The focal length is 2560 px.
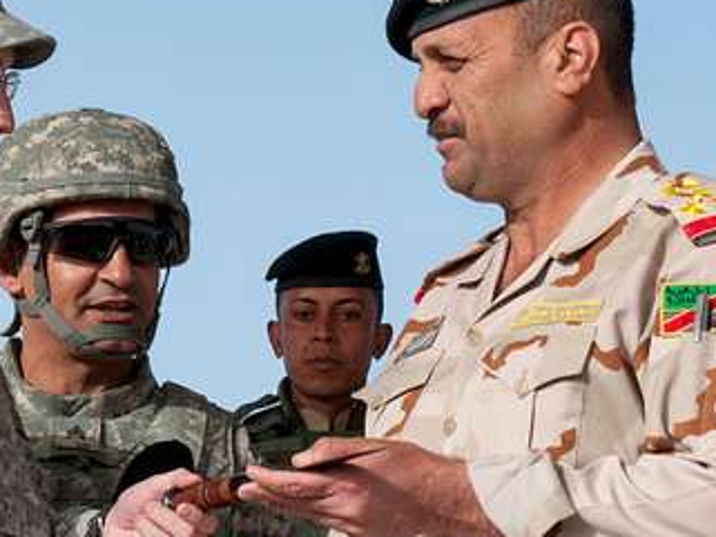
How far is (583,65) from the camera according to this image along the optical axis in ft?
15.3

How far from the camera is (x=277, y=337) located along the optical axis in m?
9.28

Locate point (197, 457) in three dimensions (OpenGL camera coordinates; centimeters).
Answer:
(-36, -43, -574)

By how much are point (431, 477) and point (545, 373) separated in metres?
0.29

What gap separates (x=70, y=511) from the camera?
5.32 meters

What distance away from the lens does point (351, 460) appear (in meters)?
4.27

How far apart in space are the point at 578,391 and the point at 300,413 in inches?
165

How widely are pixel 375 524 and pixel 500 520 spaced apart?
0.21 m

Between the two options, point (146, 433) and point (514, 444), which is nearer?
point (514, 444)

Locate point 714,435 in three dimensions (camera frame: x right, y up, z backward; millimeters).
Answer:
(578, -272, -4179)

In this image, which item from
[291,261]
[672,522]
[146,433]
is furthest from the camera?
[291,261]

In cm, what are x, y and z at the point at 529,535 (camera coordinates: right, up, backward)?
(28, -44, -420)

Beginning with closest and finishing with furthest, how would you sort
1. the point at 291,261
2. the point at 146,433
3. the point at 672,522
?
1. the point at 672,522
2. the point at 146,433
3. the point at 291,261

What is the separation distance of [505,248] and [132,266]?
1187 mm

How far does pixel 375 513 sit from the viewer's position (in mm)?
4283

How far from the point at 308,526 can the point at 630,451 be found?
234 centimetres

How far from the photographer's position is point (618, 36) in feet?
15.5

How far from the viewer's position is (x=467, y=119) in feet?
15.5

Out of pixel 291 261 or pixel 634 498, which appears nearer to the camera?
pixel 634 498

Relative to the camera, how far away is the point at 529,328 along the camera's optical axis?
4.52 m

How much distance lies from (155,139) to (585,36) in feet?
5.36

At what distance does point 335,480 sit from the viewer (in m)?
4.28

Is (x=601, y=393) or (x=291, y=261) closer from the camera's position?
(x=601, y=393)
